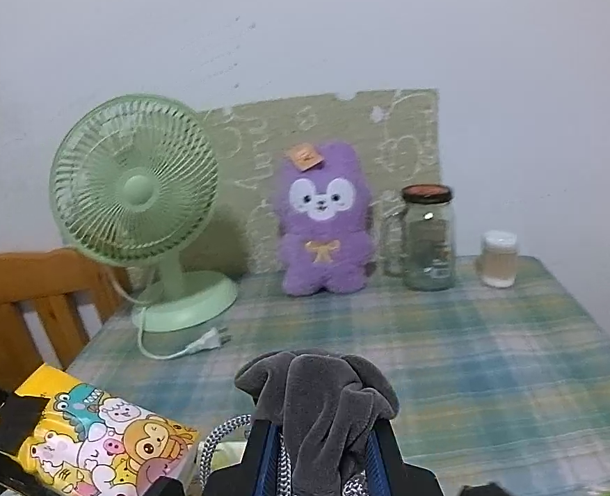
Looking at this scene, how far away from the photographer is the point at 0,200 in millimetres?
704

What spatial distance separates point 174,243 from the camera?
21.18 inches

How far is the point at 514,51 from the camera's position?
572mm

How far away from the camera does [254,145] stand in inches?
25.95

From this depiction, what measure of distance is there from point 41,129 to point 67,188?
0.322 metres

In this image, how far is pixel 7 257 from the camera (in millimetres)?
715

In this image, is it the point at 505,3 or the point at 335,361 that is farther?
the point at 505,3

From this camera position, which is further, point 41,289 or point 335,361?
point 41,289

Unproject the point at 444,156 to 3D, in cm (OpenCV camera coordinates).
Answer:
(21.5, -14.9, 64.4)

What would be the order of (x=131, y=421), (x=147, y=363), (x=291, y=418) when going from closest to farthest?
(x=291, y=418) < (x=131, y=421) < (x=147, y=363)

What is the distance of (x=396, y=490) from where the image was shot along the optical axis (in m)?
0.079

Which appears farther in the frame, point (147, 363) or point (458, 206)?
point (458, 206)

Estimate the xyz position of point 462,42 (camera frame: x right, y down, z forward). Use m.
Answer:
(0.235, -0.328, 0.579)

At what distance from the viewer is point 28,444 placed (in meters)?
0.110

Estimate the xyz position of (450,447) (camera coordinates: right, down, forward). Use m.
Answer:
(0.122, 0.163, 0.315)

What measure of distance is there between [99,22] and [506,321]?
30.24 inches

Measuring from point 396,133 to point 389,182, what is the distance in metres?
0.080

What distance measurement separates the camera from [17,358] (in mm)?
802

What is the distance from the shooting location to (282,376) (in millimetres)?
119

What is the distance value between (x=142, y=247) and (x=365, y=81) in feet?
1.303

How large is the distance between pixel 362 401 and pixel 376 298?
19.14 inches

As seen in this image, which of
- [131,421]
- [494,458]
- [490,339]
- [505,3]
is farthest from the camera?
[505,3]

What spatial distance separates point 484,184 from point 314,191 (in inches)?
11.04
